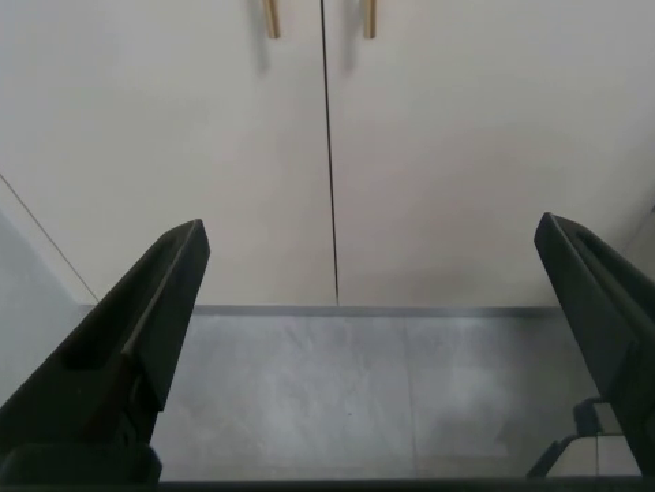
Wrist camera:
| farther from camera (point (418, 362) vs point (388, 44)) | point (418, 362) |
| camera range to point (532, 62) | 378mm |
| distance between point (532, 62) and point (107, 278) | 600mm |
